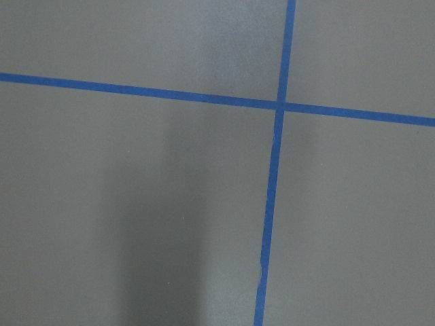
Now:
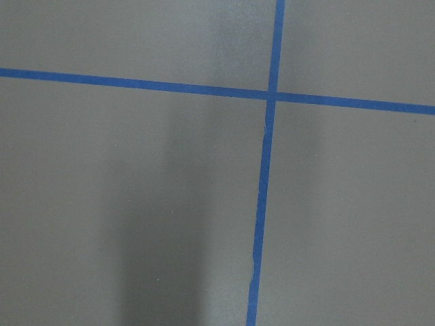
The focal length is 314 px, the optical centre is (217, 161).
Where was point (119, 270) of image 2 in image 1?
[130, 273]
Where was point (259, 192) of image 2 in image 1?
[267, 199]
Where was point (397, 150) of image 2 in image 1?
[401, 160]
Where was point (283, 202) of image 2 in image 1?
[290, 209]
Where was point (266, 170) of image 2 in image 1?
[274, 178]
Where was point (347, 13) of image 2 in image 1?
[354, 28]
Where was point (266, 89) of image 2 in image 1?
[275, 99]
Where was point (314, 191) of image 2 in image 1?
[320, 198]
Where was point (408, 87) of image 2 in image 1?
[412, 100]
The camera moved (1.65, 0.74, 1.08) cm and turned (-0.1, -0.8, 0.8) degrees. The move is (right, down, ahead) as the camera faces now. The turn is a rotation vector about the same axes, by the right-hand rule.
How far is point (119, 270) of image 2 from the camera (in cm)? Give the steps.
Same point in image 1: (130, 273)
Lens distortion: small
With the camera's turn undone = (130, 273) rotated by (0.1, 0.8, -0.8) degrees = (136, 273)
Parallax in x = 136 − 119 = 17 px
Pixels from centre = 136 − 217 = -81 px
Depth = (focal length × move right − pixels from centre × move ahead) / parallax = (314 × 1.65 − (-81) × 1.08) / 17 = (518.1 − (-87.48)) / 17 = 605.58 / 17 = 35.6 cm
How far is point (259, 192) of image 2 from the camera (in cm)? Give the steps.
Same point in image 1: (267, 199)
Lens distortion: small
With the camera's turn undone = (267, 199) rotated by (0.1, 0.8, -0.8) degrees = (272, 198)
Parallax in x = 272 − 259 = 13 px
Pixels from centre = 272 − 217 = 55 px
Depth = (focal length × move right − pixels from centre × move ahead) / parallax = (314 × 1.65 − 55 × 1.08) / 13 = (518.1 − 59.4) / 13 = 458.7 / 13 = 35.3 cm
